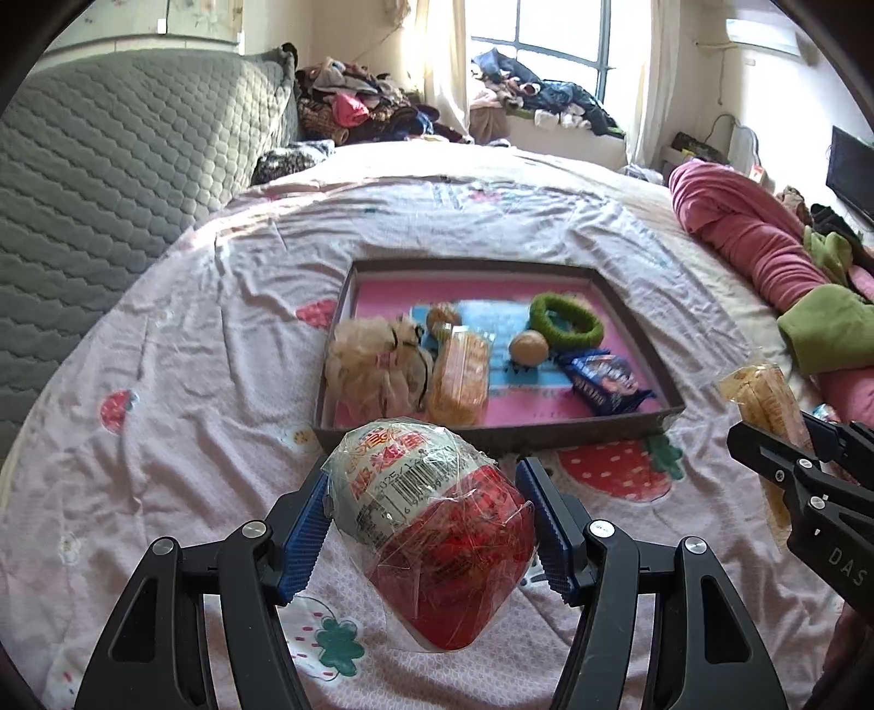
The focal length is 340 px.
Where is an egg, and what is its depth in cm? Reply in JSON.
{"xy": [529, 348], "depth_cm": 28.4}
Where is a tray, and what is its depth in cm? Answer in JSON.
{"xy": [532, 413], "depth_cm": 26.6}
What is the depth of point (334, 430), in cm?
21.6
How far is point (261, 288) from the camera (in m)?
0.377
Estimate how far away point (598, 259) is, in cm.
44.9
